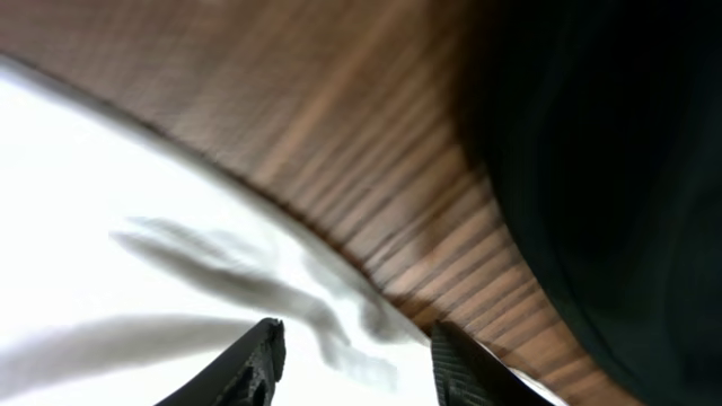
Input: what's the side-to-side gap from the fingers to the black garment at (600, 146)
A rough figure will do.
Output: right 5cm
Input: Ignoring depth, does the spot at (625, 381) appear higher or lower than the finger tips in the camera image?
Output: lower
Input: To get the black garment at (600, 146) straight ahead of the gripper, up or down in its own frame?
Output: up
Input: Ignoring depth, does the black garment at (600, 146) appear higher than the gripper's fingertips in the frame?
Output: yes
